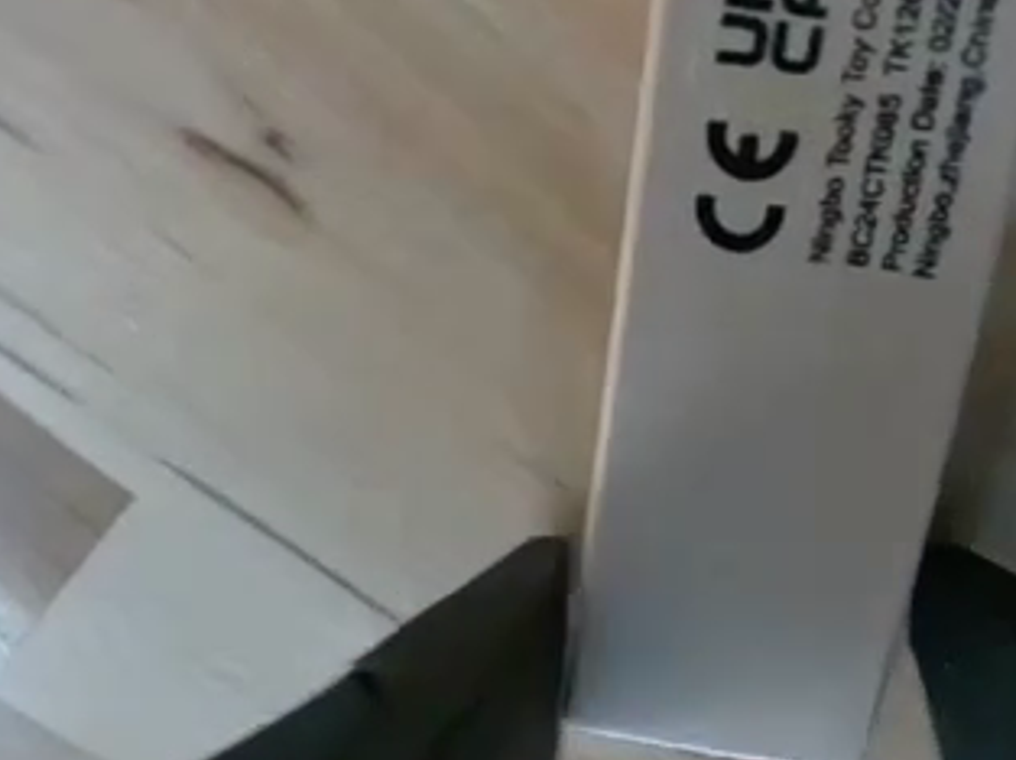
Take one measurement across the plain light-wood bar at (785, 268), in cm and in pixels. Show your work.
Real size ≈ 2.9 cm
Edges: (624, 245), (981, 297)
Size in the image = √((981 − 624)² + (297 − 245)²) = 361 px
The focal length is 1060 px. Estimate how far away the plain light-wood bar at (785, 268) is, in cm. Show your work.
Distance from the camera = focal length × real size / size in the image = 1060 × 2.9 / 361 = 8.5 cm
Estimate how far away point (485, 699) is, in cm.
7.0
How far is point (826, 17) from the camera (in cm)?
7.8
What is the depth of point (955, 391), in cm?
8.8
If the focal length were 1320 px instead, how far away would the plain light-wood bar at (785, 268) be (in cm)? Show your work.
Distance from the camera = focal length × real size / size in the image = 1320 × 2.9 / 361 = 10.6 cm
